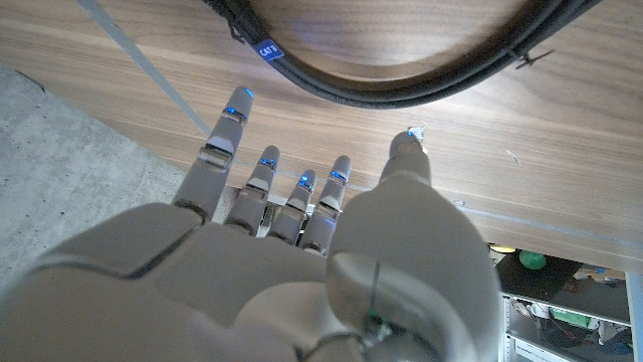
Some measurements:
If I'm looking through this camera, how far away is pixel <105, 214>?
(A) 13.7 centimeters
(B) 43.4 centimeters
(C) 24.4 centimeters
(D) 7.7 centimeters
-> (B)
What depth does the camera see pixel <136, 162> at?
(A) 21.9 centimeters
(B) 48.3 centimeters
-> (B)
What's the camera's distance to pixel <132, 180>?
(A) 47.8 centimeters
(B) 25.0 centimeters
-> (A)
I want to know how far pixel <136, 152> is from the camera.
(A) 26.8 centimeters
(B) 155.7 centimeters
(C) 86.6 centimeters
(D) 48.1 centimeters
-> (D)
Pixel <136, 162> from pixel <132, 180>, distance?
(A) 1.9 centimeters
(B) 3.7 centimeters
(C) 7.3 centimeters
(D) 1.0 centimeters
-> (B)
